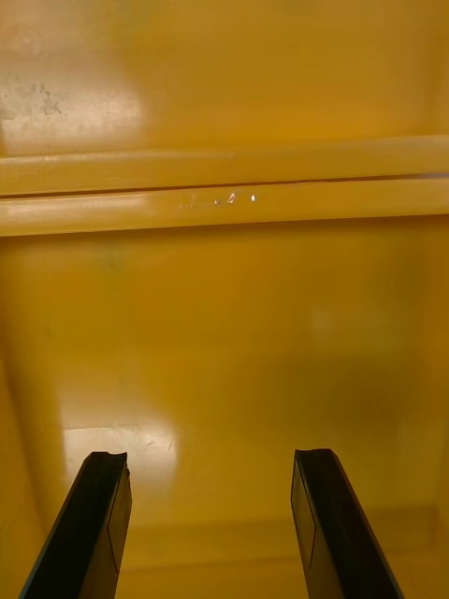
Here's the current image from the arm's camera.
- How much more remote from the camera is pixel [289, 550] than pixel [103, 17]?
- approximately 10.3 cm
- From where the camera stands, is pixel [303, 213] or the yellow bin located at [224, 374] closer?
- pixel [303, 213]
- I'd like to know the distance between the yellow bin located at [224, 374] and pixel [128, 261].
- approximately 9.6 cm
